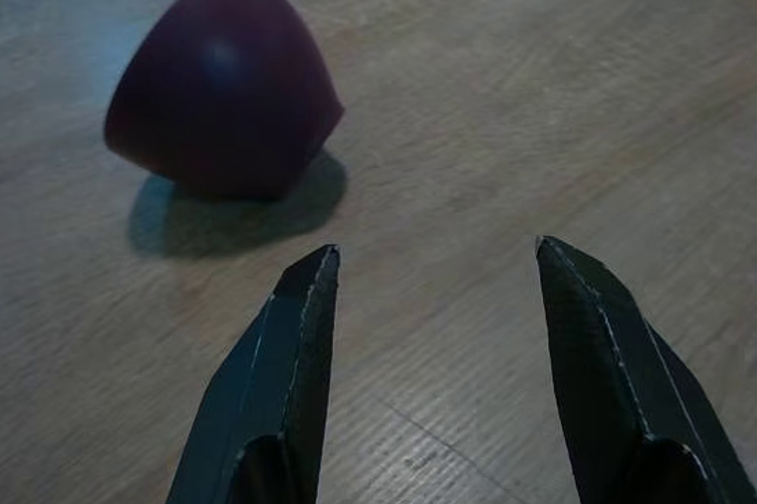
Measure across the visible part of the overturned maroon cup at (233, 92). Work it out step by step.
True span ≈ 7.0 cm
Endpoints: (148, 34), (319, 152)
Span in pixels = √((319 − 148)² + (152 − 34)²) = 208 px
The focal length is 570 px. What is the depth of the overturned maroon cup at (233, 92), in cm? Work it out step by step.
Distance from the camera = focal length × true span / span in pixels = 570 × 7.0 / 208 = 19.2 cm
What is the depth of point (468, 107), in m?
0.275
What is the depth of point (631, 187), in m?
0.238
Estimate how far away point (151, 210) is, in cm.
22.3
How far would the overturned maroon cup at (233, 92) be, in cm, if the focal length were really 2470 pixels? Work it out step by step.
Distance from the camera = focal length × true span / span in pixels = 2470 × 7.0 / 208 = 83.1 cm
